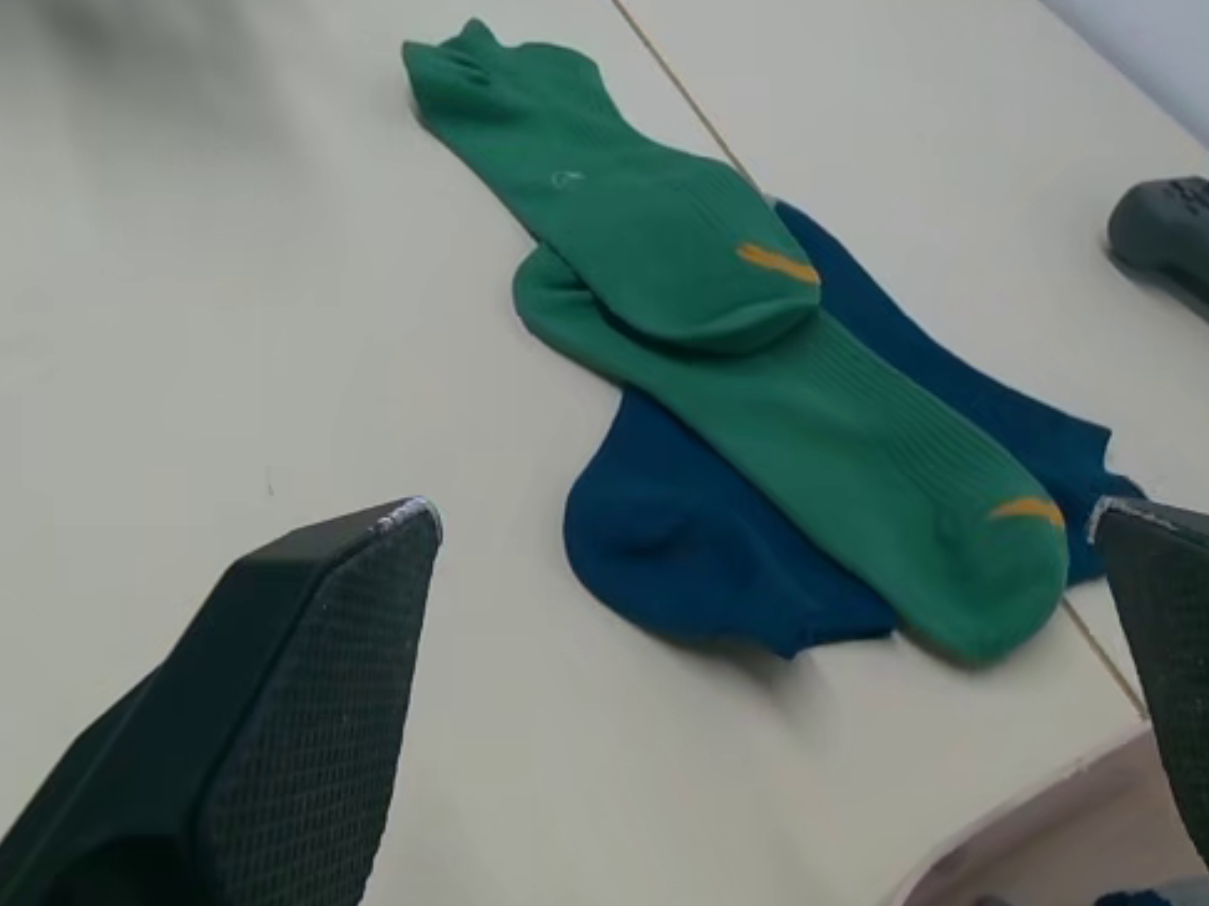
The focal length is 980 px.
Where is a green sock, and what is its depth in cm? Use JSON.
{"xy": [894, 484], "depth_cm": 31.7}
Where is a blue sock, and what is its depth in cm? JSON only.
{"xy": [677, 546], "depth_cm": 27.4}
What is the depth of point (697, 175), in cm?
37.4
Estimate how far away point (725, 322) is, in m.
0.326
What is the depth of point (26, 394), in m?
0.242
